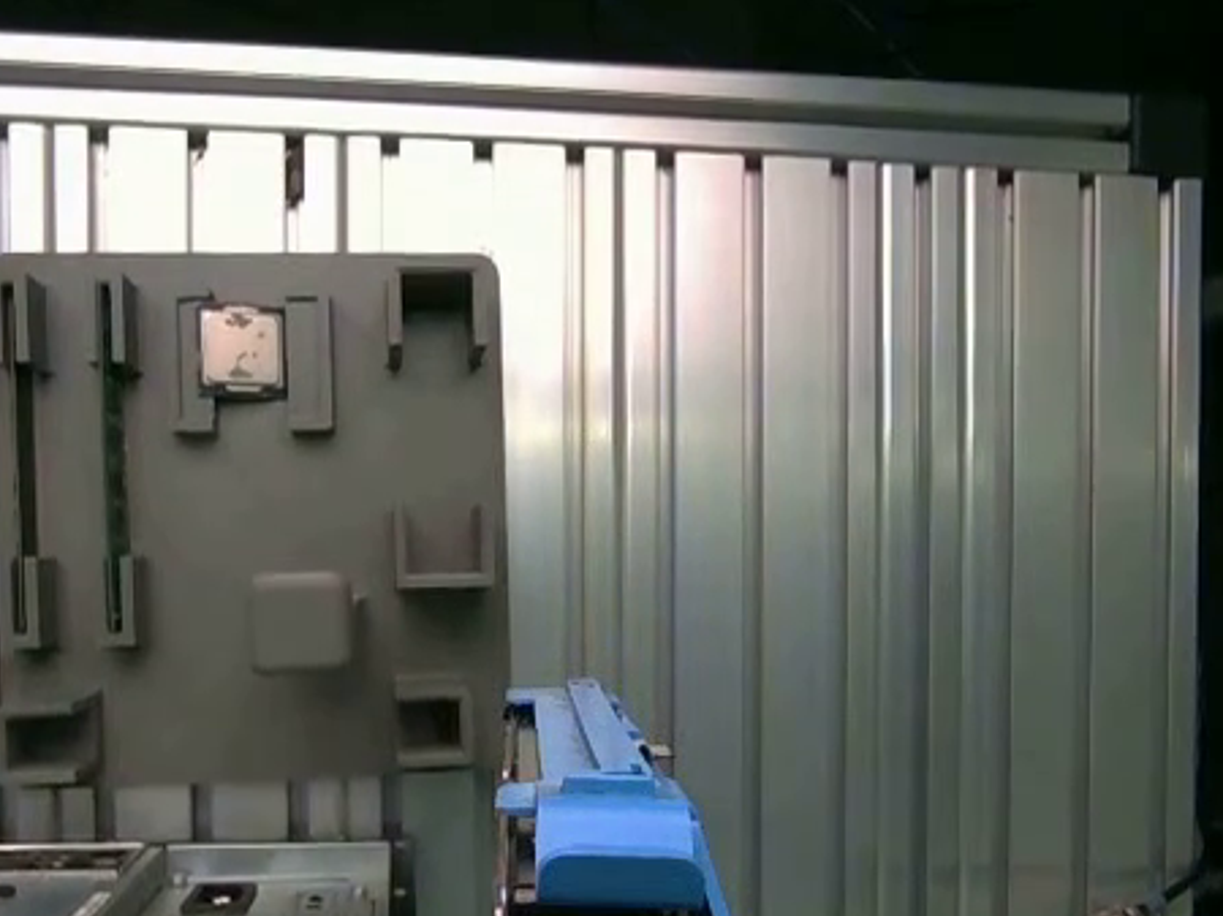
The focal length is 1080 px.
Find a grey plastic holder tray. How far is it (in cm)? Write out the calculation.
Position in the image: (248, 449)
Edges: (243, 255), (252, 780)
Size in the image = sqrt((252 - 243)**2 + (780 - 255)**2) = 525 px
Physical size ~ 21.7 cm
Depth = focal length * physical size / size in the image = 1080 * 21.7 / 525 = 44.6 cm
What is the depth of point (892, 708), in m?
0.49
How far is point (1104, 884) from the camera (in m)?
0.50
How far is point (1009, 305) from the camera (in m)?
0.49
